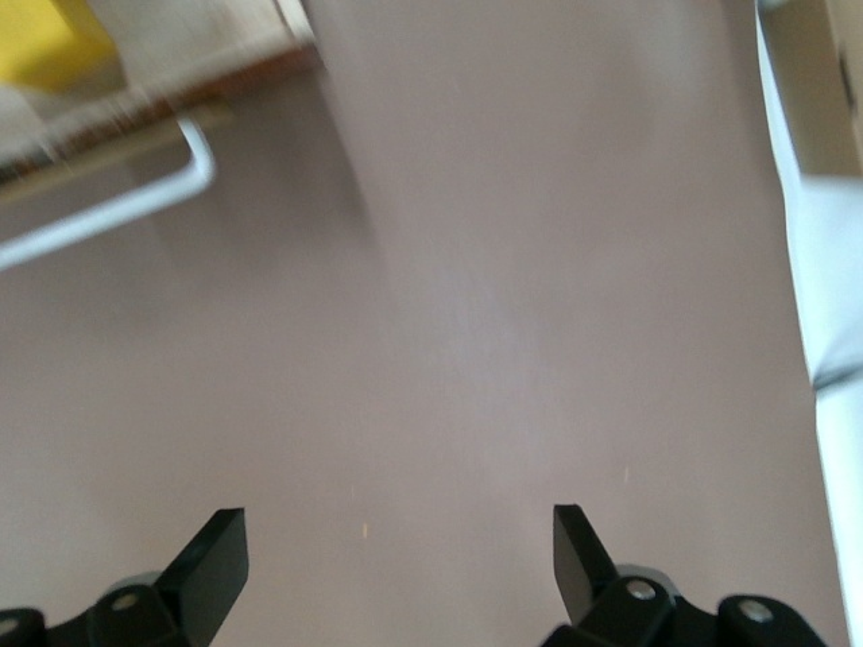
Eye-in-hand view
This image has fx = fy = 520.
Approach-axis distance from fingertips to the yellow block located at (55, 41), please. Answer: 4.4 in
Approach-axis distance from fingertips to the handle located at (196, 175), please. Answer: 11.2 in
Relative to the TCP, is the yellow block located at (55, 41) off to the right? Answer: no
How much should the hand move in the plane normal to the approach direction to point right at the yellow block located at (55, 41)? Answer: left by 6.8 in, up by 7.4 in
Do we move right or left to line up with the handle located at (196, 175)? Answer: left
